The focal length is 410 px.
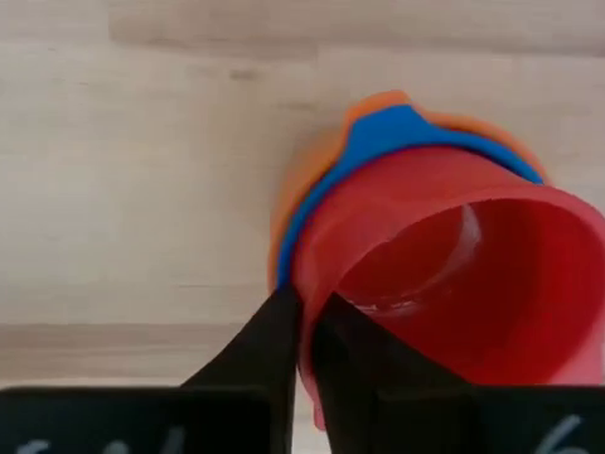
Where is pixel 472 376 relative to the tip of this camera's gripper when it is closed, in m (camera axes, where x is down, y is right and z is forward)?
(0.025, 0.049, 0.014)

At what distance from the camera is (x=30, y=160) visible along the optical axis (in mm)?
141

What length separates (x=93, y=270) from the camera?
0.158 meters

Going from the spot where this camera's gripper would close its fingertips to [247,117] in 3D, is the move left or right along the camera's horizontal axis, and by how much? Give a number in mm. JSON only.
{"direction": "left", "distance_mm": 21}

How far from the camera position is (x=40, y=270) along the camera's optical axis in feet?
0.507

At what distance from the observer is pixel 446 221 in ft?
0.461

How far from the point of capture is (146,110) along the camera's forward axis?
0.463 ft

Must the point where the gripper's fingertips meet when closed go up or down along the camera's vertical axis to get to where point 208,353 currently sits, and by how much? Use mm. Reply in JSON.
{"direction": "down", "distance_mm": 37}

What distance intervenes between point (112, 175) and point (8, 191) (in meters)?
0.040

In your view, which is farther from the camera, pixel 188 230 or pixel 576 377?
pixel 188 230

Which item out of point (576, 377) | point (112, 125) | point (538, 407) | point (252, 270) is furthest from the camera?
point (252, 270)

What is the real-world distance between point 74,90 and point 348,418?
0.445ft

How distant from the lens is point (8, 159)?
0.457 feet

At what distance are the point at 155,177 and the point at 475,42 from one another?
126 millimetres

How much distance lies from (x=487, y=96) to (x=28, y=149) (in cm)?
17.0

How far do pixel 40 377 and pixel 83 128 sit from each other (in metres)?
0.114

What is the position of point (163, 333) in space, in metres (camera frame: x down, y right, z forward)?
(0.046, -0.060, 0.171)

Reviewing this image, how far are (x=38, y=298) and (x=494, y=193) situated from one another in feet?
0.553

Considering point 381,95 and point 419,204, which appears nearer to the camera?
point 419,204

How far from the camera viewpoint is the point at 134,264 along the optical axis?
0.521 ft

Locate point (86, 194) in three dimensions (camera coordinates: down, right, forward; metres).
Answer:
(-0.012, -0.082, 0.147)

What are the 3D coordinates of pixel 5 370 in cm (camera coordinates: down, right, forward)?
(6.3, -13.1, 16.7)

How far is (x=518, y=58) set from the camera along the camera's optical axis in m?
0.154

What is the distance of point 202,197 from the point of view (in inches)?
6.06

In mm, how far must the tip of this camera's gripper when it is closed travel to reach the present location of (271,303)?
21

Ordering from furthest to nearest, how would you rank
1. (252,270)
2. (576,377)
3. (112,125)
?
(252,270), (112,125), (576,377)

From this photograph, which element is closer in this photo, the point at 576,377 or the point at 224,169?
the point at 576,377
